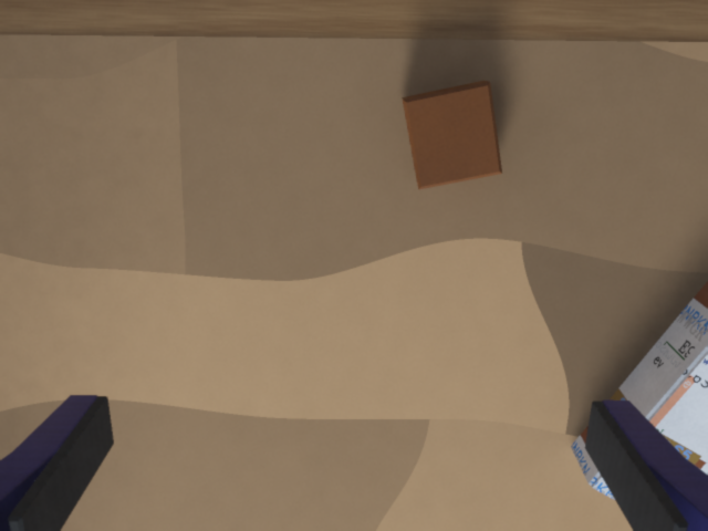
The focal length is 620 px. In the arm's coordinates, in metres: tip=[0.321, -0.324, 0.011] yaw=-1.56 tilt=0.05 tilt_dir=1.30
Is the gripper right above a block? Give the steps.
Block: pixel (453, 134)
Going straight down, the gripper lands at: (361, 316)
Offset right in the image ≈ 0.023 m
Offset up in the image ≈ 0.053 m
Image right, in the arm's axes = (cos(yaw), sin(yaw)) = (cos(-1.56), sin(-1.56)) = (0.011, -1.000)
Image up, in the arm's axes = (-sin(yaw), cos(yaw)) = (1.000, 0.011)
Move = offset right × image right + offset up × image up = 0.023 × (0.011, -1.000) + 0.053 × (1.000, 0.011) = (0.053, -0.022) m
New position = tip + move = (0.321, -0.324) + (0.053, -0.022) = (0.374, -0.346) m
Distance to move = √(0.053² + (-0.022)²) = 0.057 m
Lined up (within 0.02 m)? 0.057 ≥ 0.02, so no
